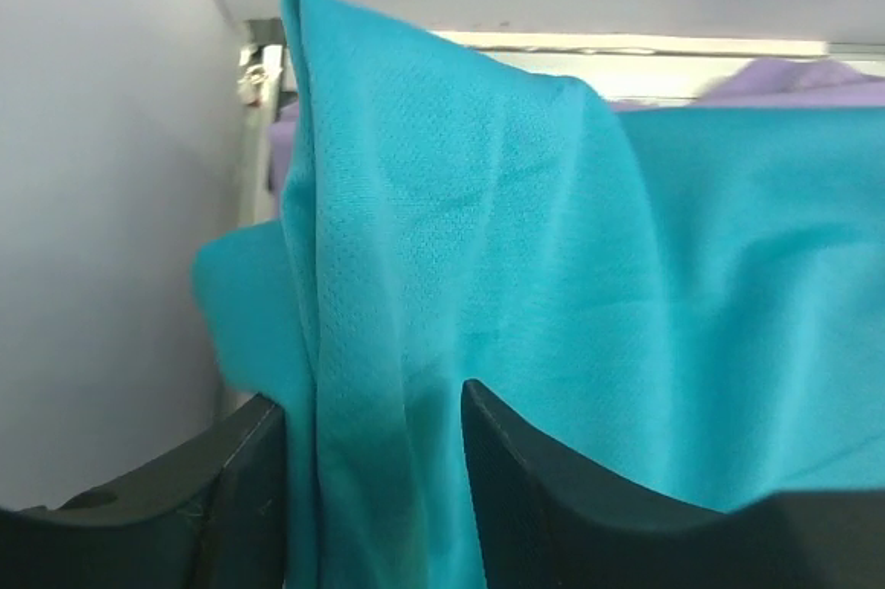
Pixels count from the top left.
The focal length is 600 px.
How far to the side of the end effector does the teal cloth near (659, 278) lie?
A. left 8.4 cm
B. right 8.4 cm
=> B.
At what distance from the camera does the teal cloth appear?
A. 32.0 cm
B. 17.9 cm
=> B.
